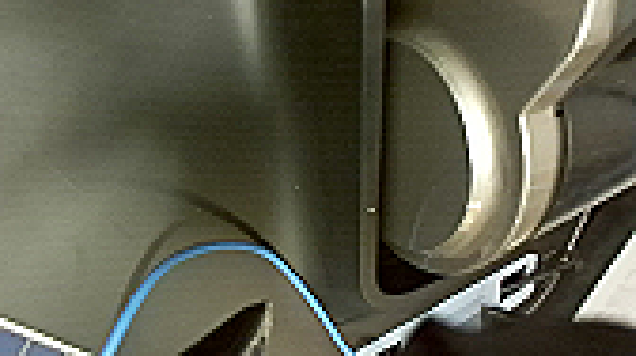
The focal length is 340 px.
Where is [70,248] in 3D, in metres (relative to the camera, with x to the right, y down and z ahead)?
(-0.101, 0.026, 0.140)

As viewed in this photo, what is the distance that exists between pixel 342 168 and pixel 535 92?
0.082 m

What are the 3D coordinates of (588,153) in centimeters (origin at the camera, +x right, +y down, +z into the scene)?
(10.2, -1.2, 12.6)

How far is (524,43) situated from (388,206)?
0.088 meters

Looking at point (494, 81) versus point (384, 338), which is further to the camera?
point (384, 338)

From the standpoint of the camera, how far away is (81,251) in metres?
0.143

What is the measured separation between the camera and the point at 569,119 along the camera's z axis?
0.116 m

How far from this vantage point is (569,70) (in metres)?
0.098

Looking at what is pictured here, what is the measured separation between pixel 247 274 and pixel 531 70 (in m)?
0.153

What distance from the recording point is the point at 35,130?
0.127 m

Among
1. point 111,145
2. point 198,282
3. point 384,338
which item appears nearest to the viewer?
point 111,145

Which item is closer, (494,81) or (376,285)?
(494,81)

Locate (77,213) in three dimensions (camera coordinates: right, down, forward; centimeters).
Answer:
(-9.6, 1.1, 13.9)

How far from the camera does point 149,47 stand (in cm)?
13.8

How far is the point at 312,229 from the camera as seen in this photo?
186mm

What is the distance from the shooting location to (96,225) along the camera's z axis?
0.143m

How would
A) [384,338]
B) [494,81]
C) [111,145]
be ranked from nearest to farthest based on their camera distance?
1. [494,81]
2. [111,145]
3. [384,338]

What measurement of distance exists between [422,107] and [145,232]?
0.130m

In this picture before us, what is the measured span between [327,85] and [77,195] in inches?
4.44

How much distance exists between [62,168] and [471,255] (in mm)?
167

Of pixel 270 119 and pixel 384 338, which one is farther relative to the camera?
pixel 384 338

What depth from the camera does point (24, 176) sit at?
0.420 ft

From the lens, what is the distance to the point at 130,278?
0.155 metres
